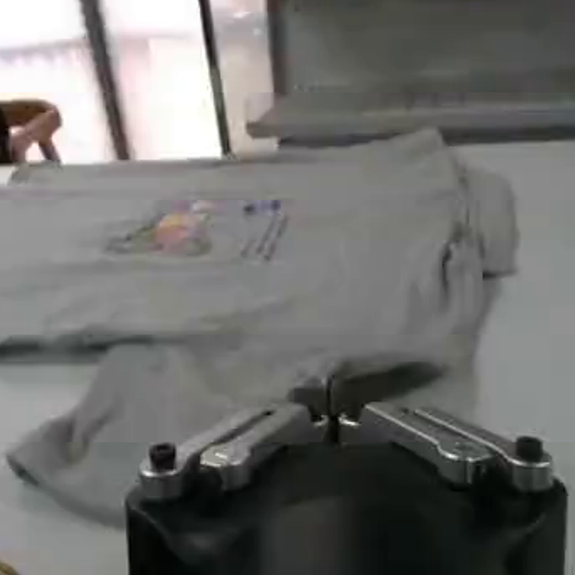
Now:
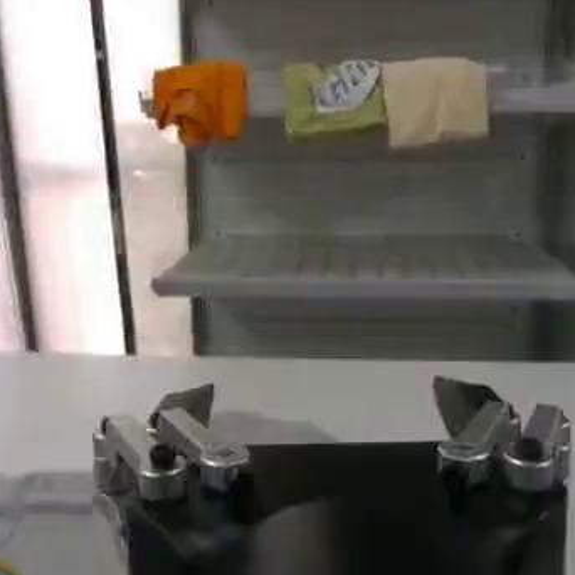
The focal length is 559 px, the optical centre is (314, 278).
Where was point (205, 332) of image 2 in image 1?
hidden
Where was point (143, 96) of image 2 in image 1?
out of view
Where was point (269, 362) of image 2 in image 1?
[373, 151]
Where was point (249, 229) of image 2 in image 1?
[333, 79]
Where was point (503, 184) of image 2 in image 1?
out of view
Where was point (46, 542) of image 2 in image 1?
[218, 244]
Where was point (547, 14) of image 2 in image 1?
out of view
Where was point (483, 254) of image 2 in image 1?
[574, 85]
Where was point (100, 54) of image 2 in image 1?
out of view
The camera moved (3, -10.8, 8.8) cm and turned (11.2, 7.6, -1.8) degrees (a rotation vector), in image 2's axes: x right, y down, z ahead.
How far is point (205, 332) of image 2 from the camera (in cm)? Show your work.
In image 1: hidden, so can't triangulate
Depth by eye ~ 156.2 cm
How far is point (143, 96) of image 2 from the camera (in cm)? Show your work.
In image 1: out of view, so can't triangulate
Depth by eye ~ 113.7 cm
